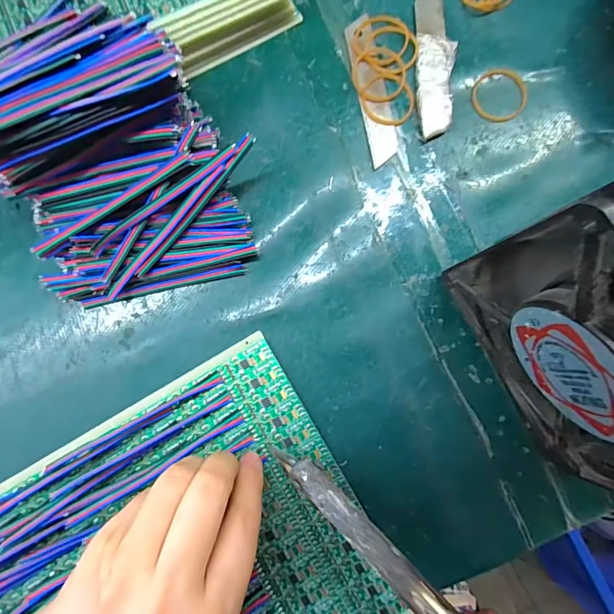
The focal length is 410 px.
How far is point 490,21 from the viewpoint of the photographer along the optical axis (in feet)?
0.83

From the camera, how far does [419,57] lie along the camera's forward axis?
0.24 m

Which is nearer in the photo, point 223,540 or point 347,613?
point 223,540

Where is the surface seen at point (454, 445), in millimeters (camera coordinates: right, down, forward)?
(80, 75, 231)

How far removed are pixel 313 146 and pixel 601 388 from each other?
184mm

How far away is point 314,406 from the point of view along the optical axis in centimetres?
23.2

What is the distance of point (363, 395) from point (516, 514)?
99 mm

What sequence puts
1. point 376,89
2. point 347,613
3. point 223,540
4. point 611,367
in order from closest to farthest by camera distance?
point 611,367, point 223,540, point 347,613, point 376,89

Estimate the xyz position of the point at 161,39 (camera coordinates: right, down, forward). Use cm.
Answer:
(-7.2, -13.1, 18.9)

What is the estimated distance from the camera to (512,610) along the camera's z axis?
93.2 centimetres

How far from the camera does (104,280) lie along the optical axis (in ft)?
0.72

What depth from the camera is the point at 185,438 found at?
0.23 m

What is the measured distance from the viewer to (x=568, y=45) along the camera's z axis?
0.25 m

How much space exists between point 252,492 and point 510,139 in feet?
0.80

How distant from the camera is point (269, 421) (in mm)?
227

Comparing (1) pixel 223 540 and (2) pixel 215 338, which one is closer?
(1) pixel 223 540

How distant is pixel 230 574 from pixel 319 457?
2.93 inches

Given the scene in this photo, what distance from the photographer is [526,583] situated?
3.030 ft

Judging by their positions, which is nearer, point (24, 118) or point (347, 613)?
point (24, 118)

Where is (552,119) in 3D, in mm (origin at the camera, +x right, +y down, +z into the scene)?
(146, -113, 248)

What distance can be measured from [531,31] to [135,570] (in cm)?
35.1

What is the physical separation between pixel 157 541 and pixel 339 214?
0.18 meters

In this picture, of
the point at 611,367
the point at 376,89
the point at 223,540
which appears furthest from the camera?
the point at 376,89
